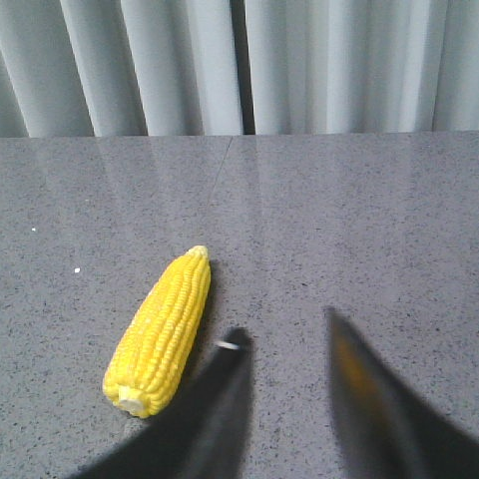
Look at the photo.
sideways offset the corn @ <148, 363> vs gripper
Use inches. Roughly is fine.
left: 4

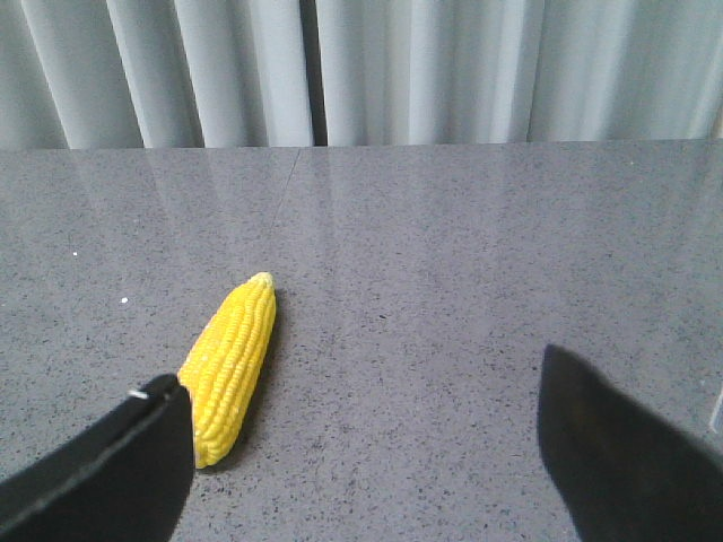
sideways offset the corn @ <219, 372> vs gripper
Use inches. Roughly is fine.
left: 4

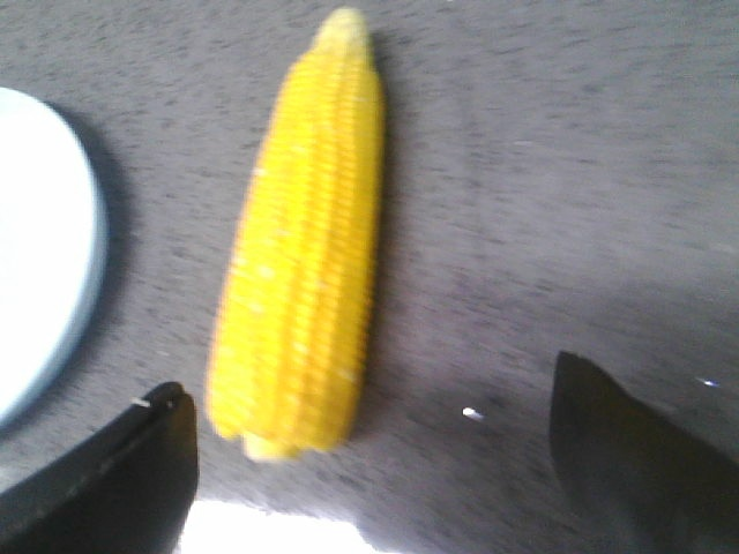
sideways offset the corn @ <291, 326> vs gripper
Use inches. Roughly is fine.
left: 1

